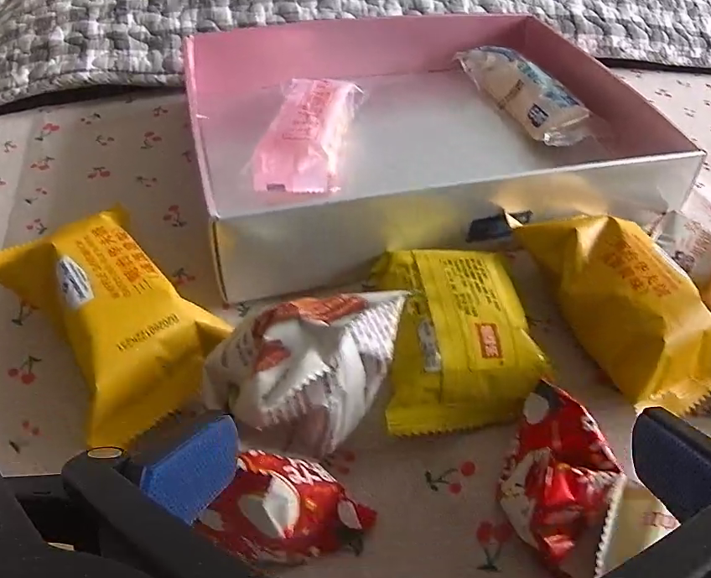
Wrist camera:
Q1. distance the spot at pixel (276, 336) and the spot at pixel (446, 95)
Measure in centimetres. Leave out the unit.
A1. 27.6

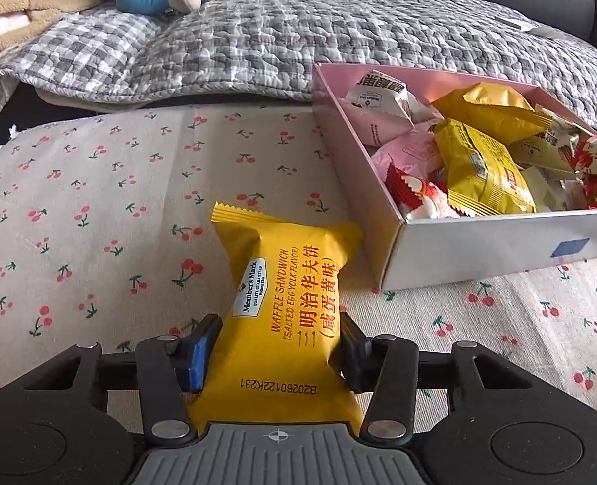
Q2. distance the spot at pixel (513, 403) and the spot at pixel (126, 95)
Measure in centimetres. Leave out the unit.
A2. 36.3

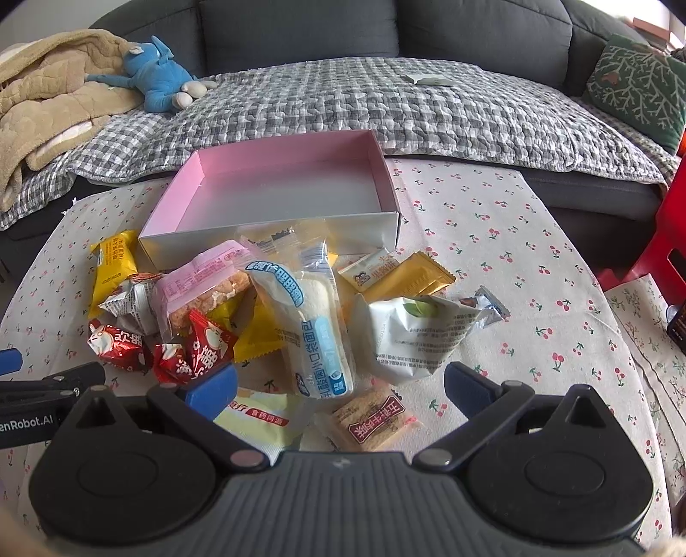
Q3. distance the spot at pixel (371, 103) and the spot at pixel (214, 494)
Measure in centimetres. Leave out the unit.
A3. 49.3

